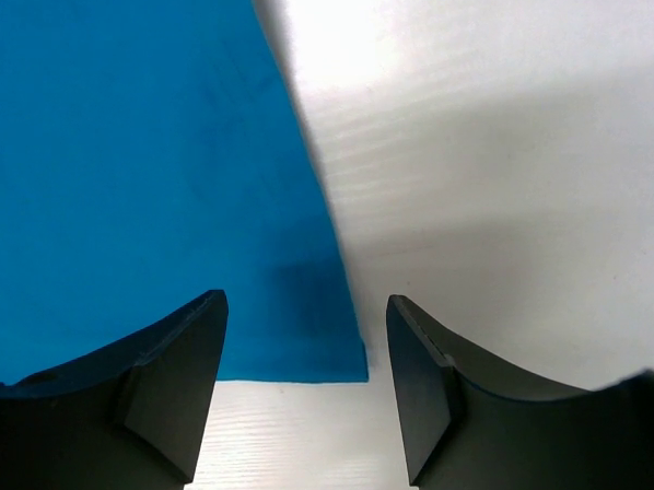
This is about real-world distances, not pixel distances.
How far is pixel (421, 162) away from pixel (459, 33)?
Best guess: 1.6 inches.

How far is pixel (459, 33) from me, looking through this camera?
I'd say 5.3 inches.

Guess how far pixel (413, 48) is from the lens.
Roughly 5.4 inches.

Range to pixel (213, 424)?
About 9.1 inches.

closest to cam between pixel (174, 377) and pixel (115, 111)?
That's pixel (174, 377).

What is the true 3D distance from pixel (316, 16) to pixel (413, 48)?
About 1.3 inches, straight-line.

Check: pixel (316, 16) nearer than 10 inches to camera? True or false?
True

